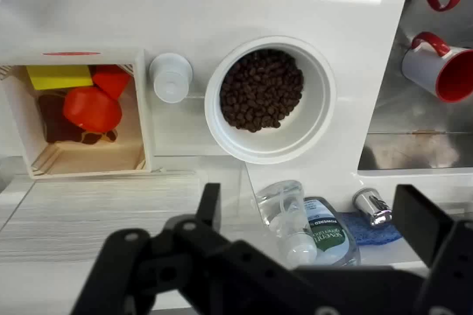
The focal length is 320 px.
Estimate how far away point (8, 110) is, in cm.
33.1
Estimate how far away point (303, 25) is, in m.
0.386
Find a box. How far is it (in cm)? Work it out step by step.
Pixel: (67, 159)
Edge pixels: (69, 51), (76, 176)
Span in pixels = √((76 − 69)² + (176 − 51)²) = 125 px
Physical span ≈ 14.3 cm
Distance = focal length × physical span ÷ span in pixels = 320 × 14.3 ÷ 125 = 36.6 cm
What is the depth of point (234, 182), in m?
0.480
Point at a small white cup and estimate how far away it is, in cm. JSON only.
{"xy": [170, 70], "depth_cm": 35.1}
